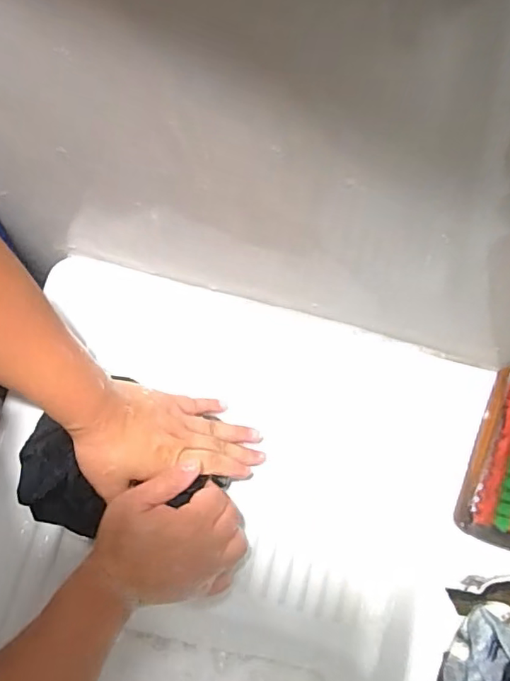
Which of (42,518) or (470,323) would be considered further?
(470,323)

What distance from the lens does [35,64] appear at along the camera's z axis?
316 millimetres

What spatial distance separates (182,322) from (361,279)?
0.525ft

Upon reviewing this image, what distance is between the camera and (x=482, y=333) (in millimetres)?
469

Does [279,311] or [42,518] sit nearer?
[42,518]

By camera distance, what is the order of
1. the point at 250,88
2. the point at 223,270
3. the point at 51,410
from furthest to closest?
the point at 223,270 > the point at 51,410 > the point at 250,88

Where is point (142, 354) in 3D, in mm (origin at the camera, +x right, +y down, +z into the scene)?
(-110, 16, 526)

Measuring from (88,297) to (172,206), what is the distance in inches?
5.78

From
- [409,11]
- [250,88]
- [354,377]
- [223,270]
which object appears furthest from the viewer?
[354,377]

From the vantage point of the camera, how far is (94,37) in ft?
0.972

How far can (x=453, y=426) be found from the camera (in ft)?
1.692

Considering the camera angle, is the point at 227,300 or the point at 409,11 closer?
the point at 409,11

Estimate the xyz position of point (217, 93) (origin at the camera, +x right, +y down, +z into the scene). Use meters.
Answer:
(-0.023, -0.125, 0.313)

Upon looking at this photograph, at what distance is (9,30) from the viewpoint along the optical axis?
301 mm

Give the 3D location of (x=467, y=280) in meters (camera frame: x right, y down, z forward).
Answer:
(0.140, -0.036, 0.415)

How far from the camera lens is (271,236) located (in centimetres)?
40.8

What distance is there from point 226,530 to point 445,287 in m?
0.235

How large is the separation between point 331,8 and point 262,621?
16.37 inches

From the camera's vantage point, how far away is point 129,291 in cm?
49.4

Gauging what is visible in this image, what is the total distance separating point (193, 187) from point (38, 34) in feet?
0.401

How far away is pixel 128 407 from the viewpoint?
40.9 cm

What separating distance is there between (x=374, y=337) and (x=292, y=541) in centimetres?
20.2

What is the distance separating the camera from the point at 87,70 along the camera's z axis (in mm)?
314
